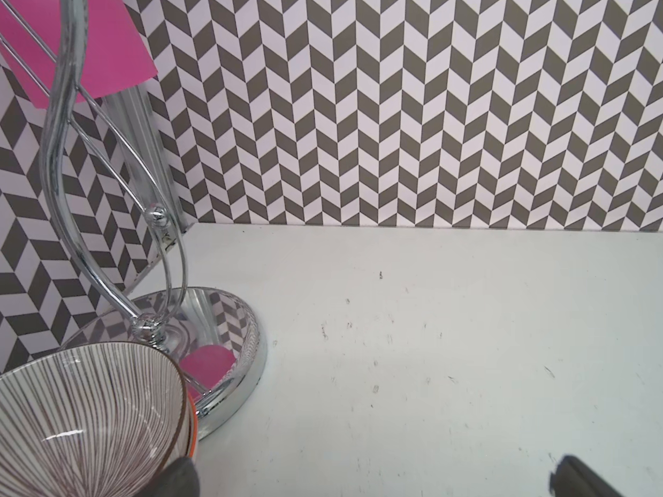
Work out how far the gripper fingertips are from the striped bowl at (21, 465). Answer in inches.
8.6 in in a straight line.
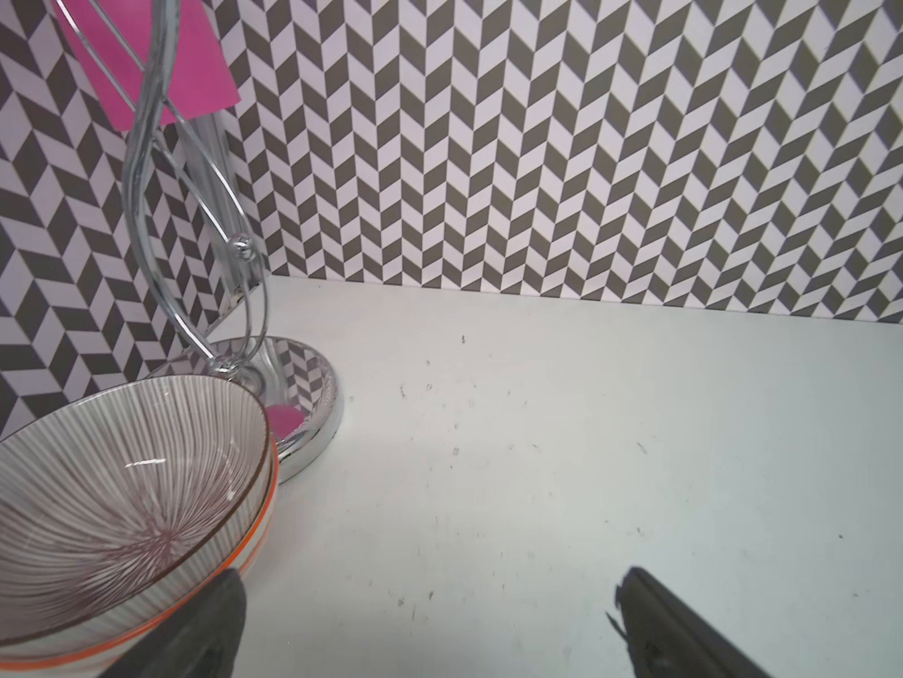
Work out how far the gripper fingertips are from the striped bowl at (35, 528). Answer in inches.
9.3 in in a straight line.
